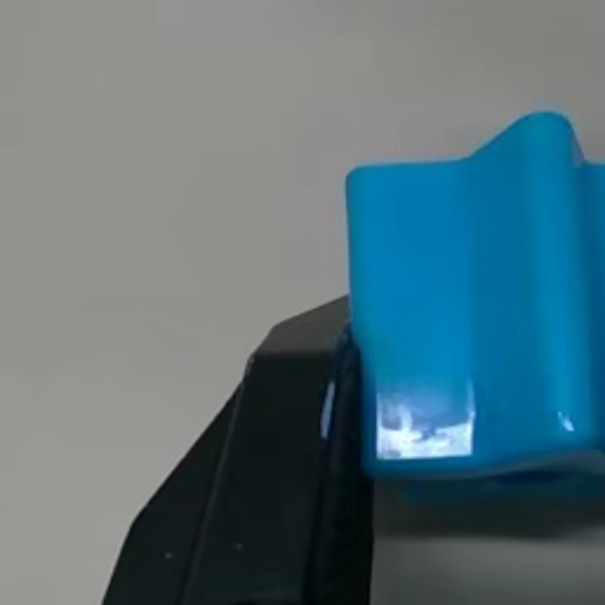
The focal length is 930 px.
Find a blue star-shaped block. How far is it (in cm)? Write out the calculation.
Position in the image: (526, 297)
Endpoints: (506, 128), (540, 468)
Apparent span = sqrt((540 - 506)^2 + (468 - 128)^2) = 342 px
True span ≈ 2.9 cm
Distance from the camera = focal length * true span / apparent span = 930 * 2.9 / 342 = 7.9 cm
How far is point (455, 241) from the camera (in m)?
0.082
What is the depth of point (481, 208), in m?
0.082
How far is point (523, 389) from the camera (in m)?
0.073
